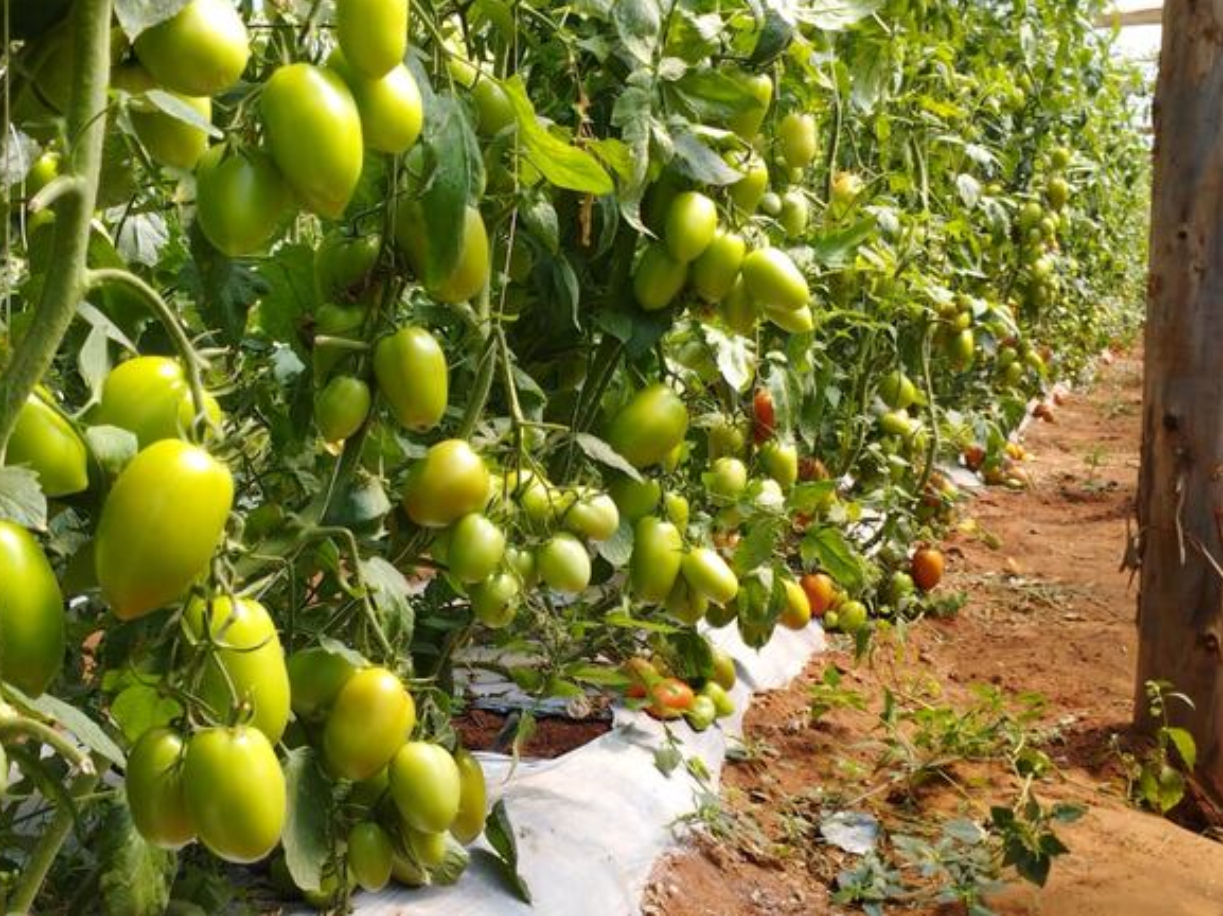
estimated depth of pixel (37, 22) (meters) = 0.76
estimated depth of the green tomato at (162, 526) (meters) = 0.80
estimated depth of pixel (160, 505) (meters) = 0.80
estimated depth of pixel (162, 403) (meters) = 0.88
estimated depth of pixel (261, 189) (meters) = 0.93
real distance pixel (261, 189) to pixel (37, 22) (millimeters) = 190
